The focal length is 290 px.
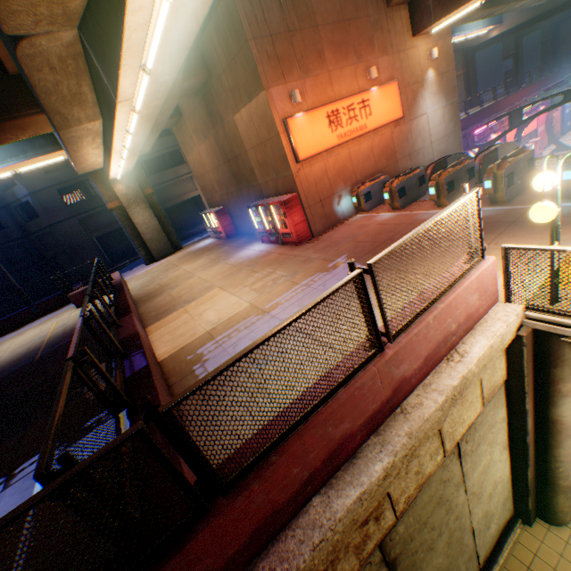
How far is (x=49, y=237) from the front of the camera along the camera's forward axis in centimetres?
2803

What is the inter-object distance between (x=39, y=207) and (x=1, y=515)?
2991cm

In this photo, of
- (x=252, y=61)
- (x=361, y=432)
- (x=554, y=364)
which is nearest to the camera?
(x=361, y=432)

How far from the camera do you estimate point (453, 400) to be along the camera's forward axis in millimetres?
3971

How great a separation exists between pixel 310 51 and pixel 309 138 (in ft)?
10.5

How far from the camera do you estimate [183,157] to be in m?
32.3

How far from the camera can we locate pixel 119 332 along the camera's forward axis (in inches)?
313

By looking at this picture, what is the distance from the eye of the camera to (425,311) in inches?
156

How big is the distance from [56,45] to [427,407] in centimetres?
1080

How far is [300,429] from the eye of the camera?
313cm

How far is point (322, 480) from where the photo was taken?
11.0 ft

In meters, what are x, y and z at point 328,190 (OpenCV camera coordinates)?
(1.90, -4.18, 12.55)

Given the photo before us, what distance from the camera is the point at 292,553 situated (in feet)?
9.58

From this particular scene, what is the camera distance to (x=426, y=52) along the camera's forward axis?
47.0ft

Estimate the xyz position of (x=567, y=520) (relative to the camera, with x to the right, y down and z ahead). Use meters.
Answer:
(6.69, 5.57, 6.76)

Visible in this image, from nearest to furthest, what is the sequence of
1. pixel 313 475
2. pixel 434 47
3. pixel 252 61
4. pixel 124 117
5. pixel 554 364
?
pixel 313 475
pixel 554 364
pixel 124 117
pixel 252 61
pixel 434 47

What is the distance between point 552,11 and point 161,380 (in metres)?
49.8

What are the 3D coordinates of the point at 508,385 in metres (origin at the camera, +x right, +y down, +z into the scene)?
(4.20, 1.89, 5.39)

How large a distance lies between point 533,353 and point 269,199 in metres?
11.2

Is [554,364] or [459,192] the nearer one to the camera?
[554,364]

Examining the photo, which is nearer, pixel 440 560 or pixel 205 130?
pixel 440 560

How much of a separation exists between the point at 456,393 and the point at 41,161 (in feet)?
66.0

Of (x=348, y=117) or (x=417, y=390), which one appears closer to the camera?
(x=417, y=390)
